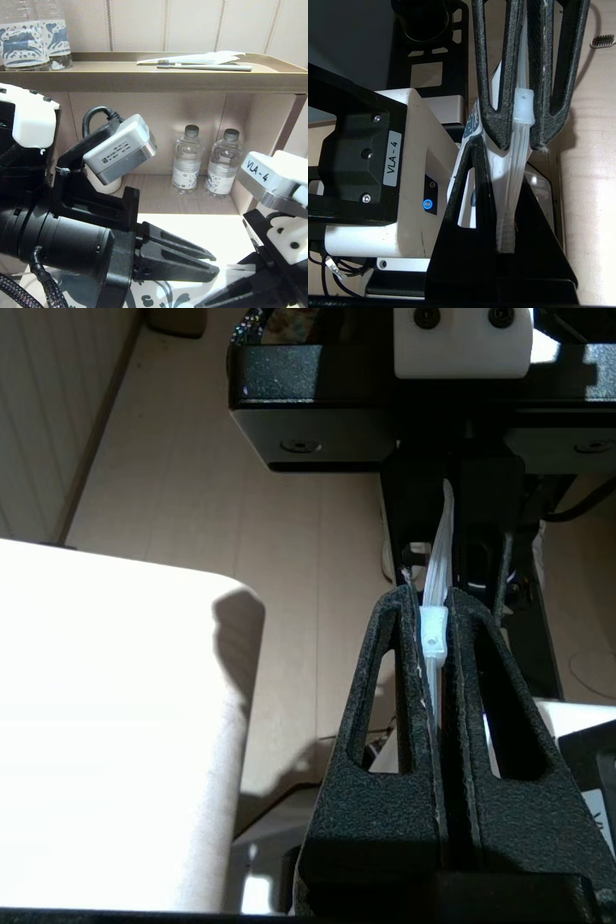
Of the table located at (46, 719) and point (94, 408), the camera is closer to the table located at (46, 719).
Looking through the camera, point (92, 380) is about 140.2 cm away.
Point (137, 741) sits 33.2 cm from the camera.
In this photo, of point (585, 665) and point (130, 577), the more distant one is point (585, 665).
